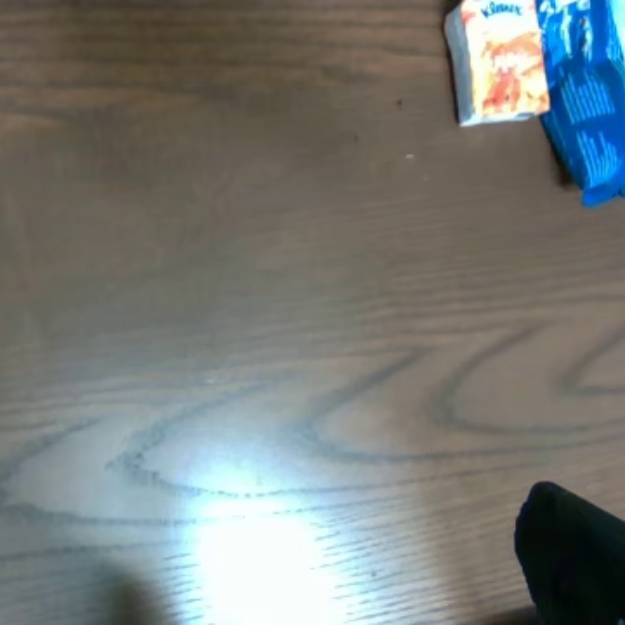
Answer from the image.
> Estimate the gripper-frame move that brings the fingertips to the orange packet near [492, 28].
right 0.155 meters; up 0.079 meters; forward 0.325 meters
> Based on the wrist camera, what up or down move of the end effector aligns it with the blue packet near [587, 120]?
up 0.025 meters
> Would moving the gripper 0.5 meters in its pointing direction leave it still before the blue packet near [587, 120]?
no
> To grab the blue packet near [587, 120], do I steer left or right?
right
